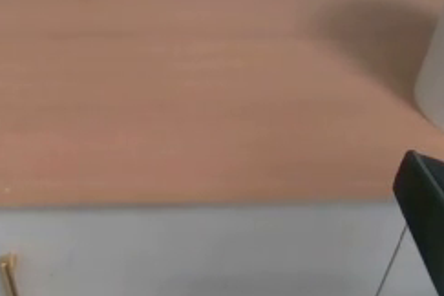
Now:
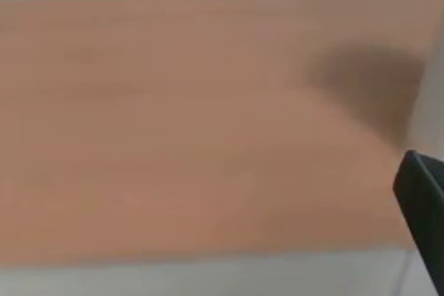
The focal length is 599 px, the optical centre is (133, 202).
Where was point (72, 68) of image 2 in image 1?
[66, 10]
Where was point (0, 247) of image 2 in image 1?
out of view
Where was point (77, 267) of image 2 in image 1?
[64, 213]
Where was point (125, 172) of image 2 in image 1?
[118, 116]
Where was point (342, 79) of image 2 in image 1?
[350, 31]
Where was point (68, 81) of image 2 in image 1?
[61, 22]
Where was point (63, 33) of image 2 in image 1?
out of view
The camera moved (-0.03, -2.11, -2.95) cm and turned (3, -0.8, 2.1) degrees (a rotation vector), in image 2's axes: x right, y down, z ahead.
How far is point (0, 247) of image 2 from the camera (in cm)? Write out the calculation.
Same point in image 1: out of view, so can't triangulate
Estimated depth ≈ 51.7 cm
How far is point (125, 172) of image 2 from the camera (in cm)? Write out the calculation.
Same point in image 1: (118, 116)
Lens distortion: small
Without the rotation = (118, 116) rotated by (-3, 0.8, -2.1) degrees = (124, 148)
Shift in y = 148 - 172 = -24 px
Pixels from centre = 148 - 202 = -54 px
Depth = (focal length × move down - pixels from centre × move ahead) / shift = (599 × (-2.11) - (-54) × (-2.95)) / (-24) = (-1263.89 - 159.3) / (-24) = -1423.19 / (-24) = 59.3 cm
